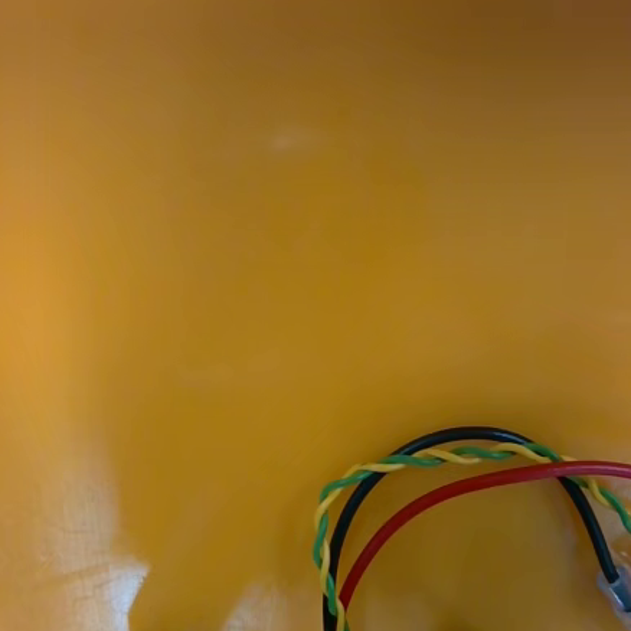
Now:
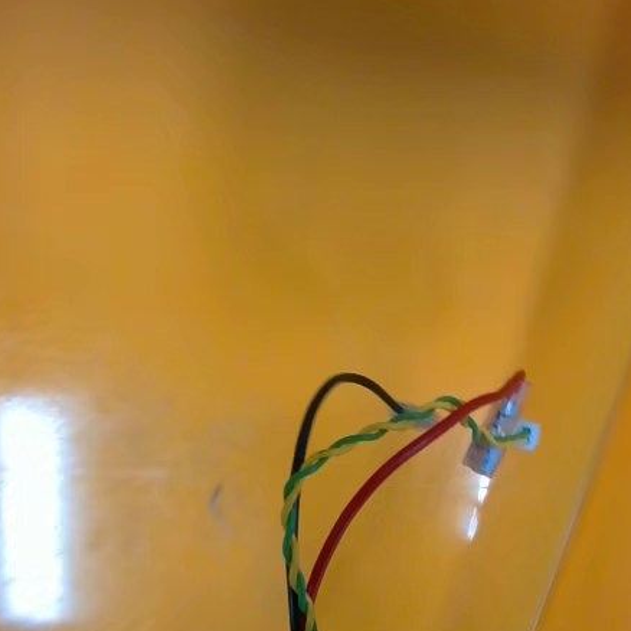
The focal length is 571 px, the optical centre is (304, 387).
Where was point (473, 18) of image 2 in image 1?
out of view
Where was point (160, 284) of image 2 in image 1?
[232, 509]
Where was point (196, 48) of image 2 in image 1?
[259, 113]
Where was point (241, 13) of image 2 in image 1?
[337, 35]
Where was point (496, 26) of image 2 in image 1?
out of view
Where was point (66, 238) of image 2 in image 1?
[79, 449]
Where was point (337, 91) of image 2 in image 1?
[536, 149]
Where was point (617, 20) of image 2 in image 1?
out of view
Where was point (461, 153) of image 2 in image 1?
out of view
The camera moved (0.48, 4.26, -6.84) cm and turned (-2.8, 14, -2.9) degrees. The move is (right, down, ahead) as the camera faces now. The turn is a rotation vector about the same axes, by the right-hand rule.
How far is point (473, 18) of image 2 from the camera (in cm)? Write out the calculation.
Match in image 1: out of view, so can't triangulate
Depth ≈ 14.4 cm
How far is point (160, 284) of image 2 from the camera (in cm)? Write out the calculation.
Match in image 1: (232, 509)
Lens distortion: small
Without the rotation = (232, 509) rotated by (2.8, -14, 2.9) degrees = (78, 479)
Disparity in y = 479 - 284 = 195 px
Pixels from centre = 479 - 387 = 92 px
Depth = (focal length · move down - pixels from centre · move ahead) / disparity = (571 · 4.26 - 92 · (-6.84)) / 195 = (2432.46 - (-629.28)) / 195 = 3061.74 / 195 = 15.7 cm
